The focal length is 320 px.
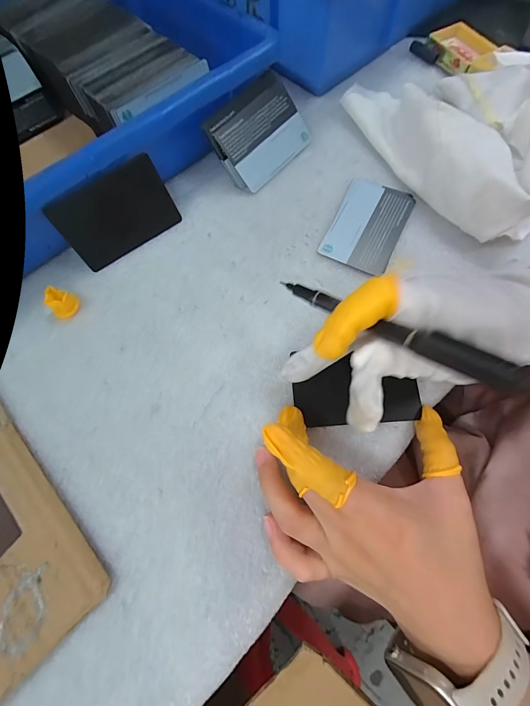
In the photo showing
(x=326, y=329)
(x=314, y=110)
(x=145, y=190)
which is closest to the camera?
(x=326, y=329)

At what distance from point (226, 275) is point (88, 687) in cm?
26.4

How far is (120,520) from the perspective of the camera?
0.197m

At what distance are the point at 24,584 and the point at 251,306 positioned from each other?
219 millimetres

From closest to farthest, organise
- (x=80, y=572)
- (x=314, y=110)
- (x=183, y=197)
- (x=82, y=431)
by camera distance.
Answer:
1. (x=80, y=572)
2. (x=82, y=431)
3. (x=183, y=197)
4. (x=314, y=110)

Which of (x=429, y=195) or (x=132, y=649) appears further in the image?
(x=429, y=195)

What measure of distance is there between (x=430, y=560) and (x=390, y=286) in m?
0.141

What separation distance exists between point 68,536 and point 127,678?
0.266ft

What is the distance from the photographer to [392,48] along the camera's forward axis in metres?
0.340

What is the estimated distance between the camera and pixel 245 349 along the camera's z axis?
23.3 cm

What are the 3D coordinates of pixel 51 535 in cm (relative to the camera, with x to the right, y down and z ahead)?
(-12.8, 10.9, 19.2)

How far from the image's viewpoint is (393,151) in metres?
0.280

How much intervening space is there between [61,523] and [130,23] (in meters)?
0.387

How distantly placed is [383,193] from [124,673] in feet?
1.218

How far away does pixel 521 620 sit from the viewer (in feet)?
0.752

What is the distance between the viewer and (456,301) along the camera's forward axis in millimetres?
153

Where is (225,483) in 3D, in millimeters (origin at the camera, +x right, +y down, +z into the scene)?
(-25, 83, 202)

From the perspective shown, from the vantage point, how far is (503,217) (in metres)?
0.238

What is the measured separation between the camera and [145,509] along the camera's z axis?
19.7cm

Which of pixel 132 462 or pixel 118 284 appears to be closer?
pixel 132 462

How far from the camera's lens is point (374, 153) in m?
0.288

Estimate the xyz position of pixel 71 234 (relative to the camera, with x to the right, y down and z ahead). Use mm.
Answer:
(-145, -89, 240)

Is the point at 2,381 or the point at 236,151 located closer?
the point at 2,381
